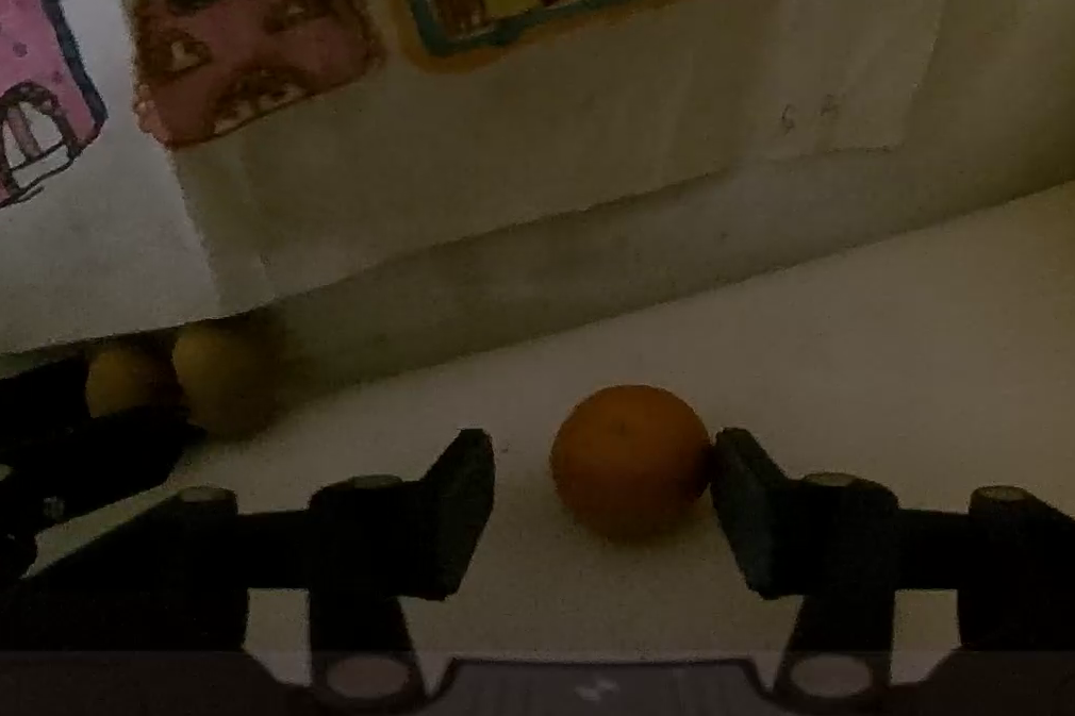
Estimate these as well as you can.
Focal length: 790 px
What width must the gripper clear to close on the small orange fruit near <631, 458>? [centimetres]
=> 3.2 cm
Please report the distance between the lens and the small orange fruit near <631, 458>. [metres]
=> 0.153 m
